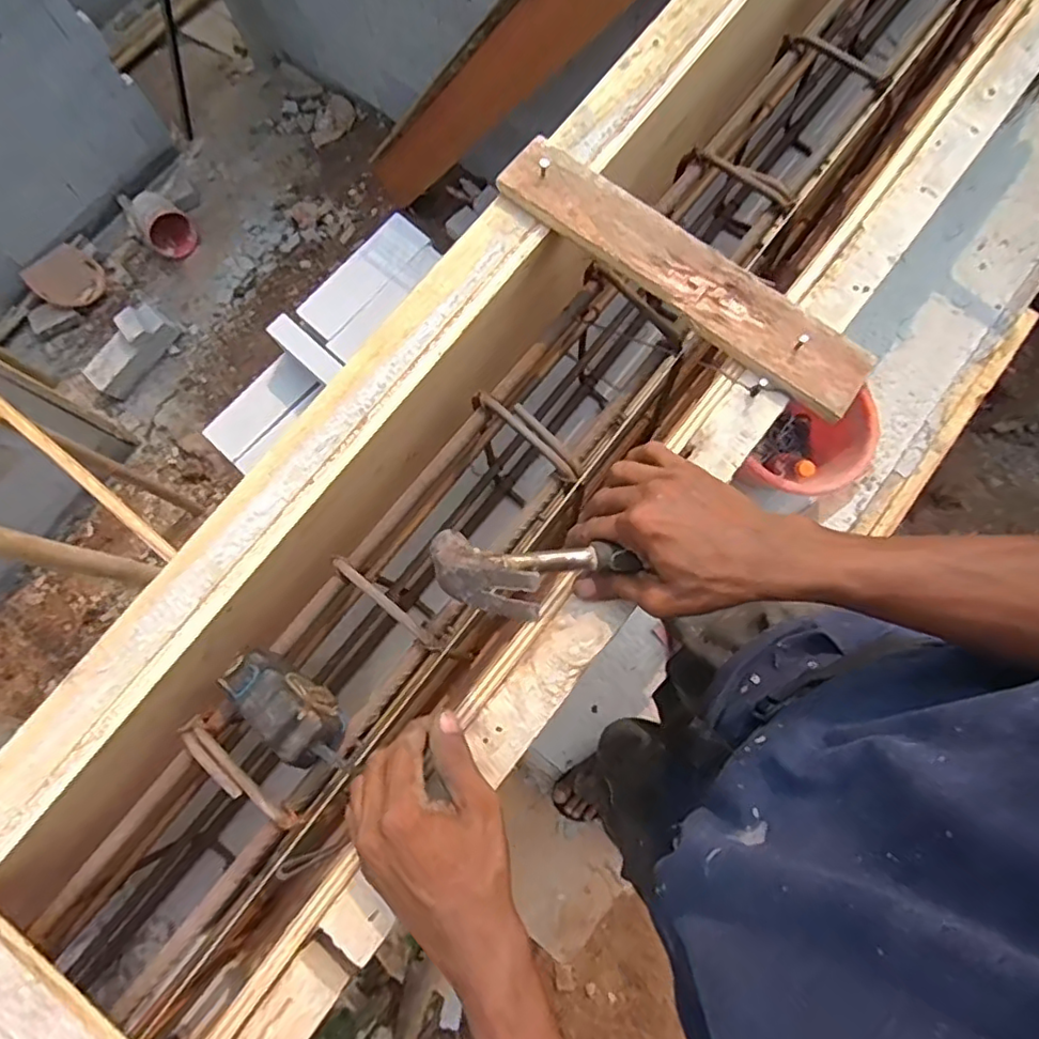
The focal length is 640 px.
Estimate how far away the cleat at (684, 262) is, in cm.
45.5
